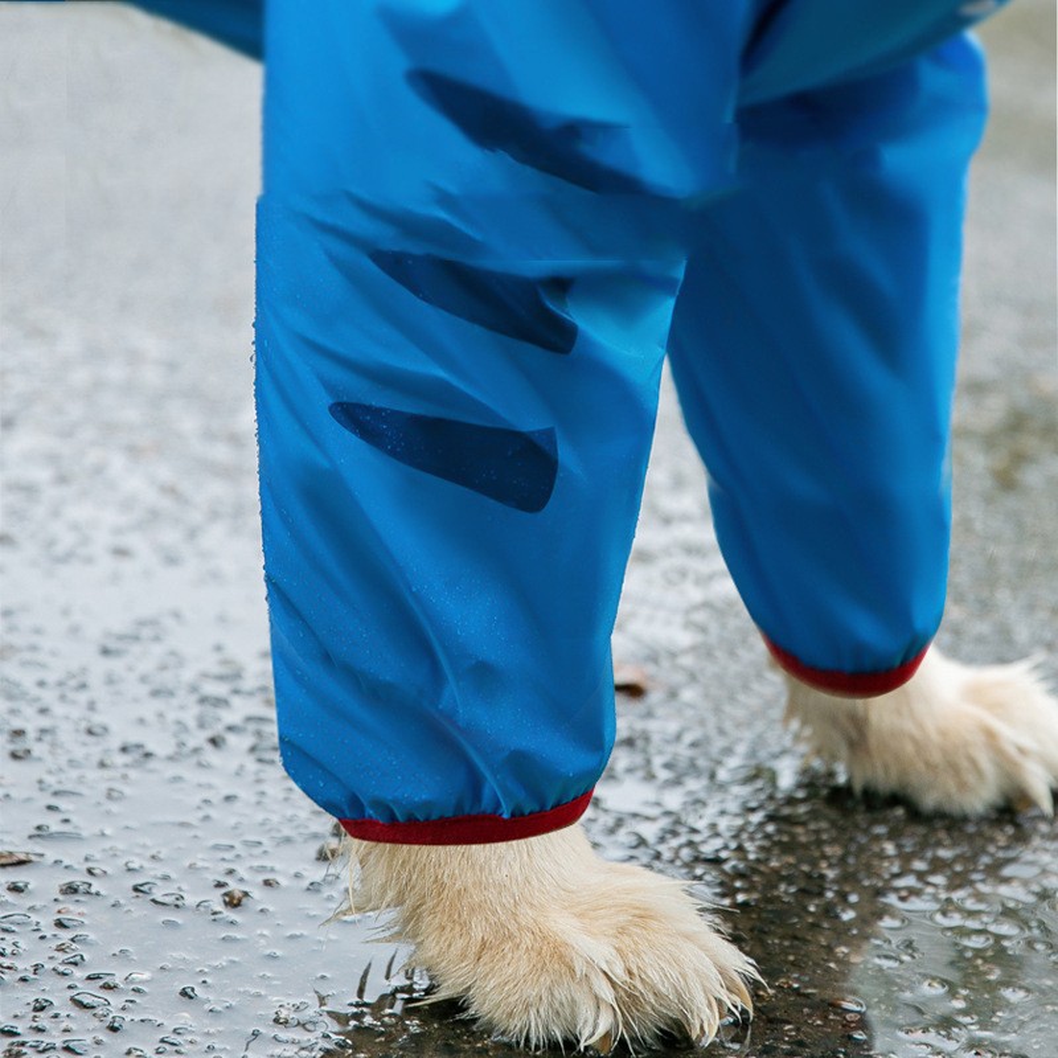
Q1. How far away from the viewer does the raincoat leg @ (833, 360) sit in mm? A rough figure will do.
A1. around 745 millimetres

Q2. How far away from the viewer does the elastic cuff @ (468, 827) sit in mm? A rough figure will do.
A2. around 709 millimetres

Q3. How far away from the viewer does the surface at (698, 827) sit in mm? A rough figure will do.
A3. around 830 millimetres

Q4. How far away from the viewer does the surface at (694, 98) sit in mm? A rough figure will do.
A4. around 625 millimetres

